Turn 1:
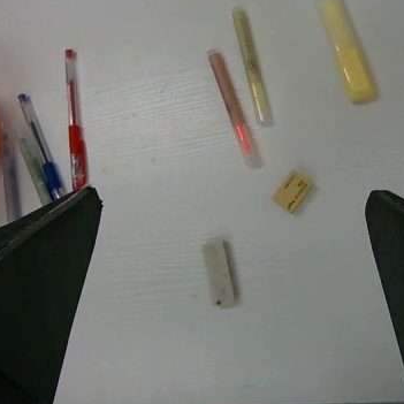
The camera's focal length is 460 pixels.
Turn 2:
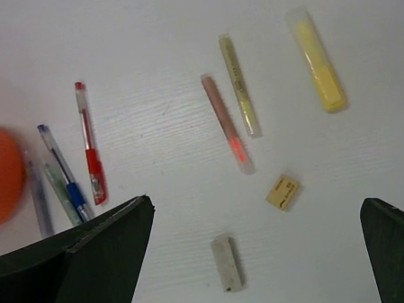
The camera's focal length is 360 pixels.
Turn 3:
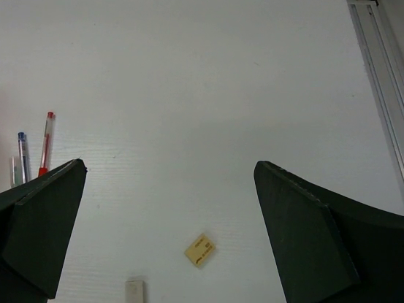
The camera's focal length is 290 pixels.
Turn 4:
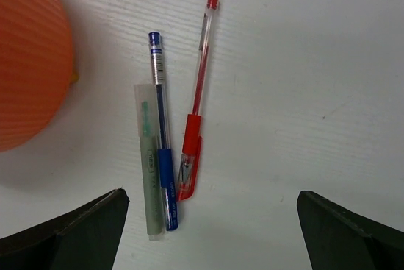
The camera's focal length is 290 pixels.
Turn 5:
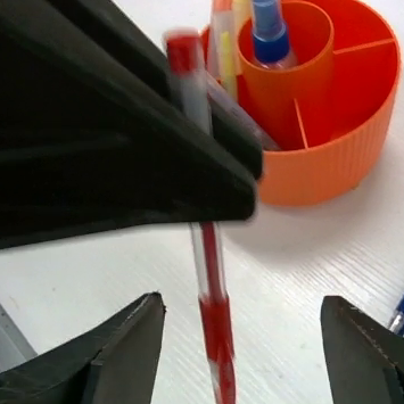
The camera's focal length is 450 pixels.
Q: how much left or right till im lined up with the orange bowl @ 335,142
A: Right by 5.7 centimeters.
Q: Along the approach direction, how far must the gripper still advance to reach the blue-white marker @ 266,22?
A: 17.6 centimeters.
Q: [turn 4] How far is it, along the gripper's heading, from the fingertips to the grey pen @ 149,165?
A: 5.6 centimeters.
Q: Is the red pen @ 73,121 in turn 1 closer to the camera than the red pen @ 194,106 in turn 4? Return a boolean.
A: False
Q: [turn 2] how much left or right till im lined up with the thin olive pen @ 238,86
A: Left by 1.8 centimeters.
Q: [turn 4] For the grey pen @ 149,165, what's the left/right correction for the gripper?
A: Left by 4.6 centimeters.
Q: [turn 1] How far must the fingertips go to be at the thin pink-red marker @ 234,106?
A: 27.8 centimeters.
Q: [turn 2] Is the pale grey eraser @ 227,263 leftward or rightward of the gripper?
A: Left.
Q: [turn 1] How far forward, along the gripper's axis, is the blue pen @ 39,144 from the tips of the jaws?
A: 21.5 centimeters.
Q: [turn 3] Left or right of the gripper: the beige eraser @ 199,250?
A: Right.
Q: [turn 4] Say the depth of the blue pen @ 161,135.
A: 21.6 centimeters.
